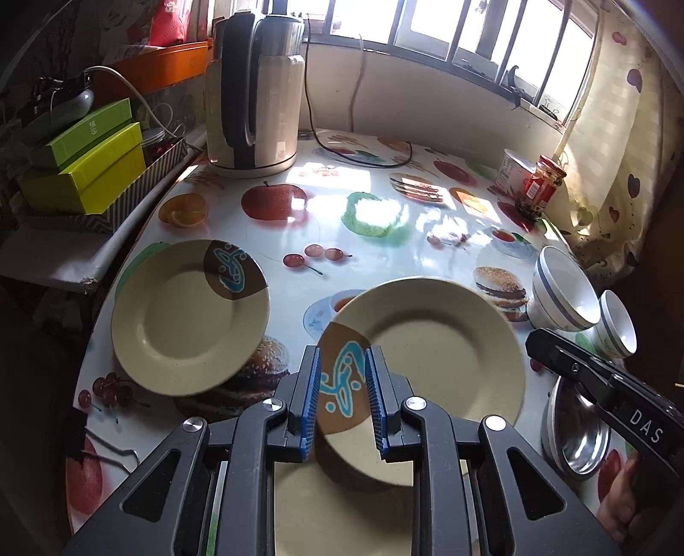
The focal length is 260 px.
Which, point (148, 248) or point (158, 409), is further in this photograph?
point (148, 248)

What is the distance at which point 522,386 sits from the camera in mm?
132

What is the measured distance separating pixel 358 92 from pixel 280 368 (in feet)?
1.879

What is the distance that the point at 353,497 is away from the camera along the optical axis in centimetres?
13.6

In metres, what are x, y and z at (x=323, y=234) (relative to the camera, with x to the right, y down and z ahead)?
(-0.018, -0.058, 0.284)

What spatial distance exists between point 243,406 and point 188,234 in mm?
196

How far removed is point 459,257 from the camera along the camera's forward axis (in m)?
0.301

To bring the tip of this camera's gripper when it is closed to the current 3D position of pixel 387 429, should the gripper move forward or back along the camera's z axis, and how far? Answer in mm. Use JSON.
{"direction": "back", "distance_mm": 60}

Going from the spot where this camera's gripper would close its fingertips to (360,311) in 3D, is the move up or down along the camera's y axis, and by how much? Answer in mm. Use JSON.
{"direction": "up", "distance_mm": 21}

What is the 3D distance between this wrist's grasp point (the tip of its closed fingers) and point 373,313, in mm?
32

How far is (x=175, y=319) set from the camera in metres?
0.189

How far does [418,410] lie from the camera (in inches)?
2.92

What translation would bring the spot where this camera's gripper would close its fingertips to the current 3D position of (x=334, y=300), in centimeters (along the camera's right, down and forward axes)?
(-0.5, -2.2, 10.4)

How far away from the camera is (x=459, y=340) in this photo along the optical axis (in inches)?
5.95

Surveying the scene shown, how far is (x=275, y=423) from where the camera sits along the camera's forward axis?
0.239ft

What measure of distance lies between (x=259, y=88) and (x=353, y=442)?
35.4 centimetres

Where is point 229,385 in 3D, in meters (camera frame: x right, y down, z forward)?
(-0.082, 0.074, 0.174)

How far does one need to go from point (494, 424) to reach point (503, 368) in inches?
3.99

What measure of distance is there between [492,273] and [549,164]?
27.7 cm

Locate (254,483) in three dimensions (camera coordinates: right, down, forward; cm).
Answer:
(-2.0, 4.6, 4.6)

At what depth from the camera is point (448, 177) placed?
1.473ft

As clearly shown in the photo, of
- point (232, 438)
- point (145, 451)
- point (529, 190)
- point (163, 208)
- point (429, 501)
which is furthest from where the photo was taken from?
point (529, 190)

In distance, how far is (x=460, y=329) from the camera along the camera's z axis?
0.506ft

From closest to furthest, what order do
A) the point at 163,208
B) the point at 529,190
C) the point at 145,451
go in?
the point at 145,451 → the point at 163,208 → the point at 529,190

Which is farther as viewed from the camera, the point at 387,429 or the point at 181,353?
the point at 181,353

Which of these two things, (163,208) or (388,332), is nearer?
(388,332)

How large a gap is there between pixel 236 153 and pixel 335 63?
344 mm
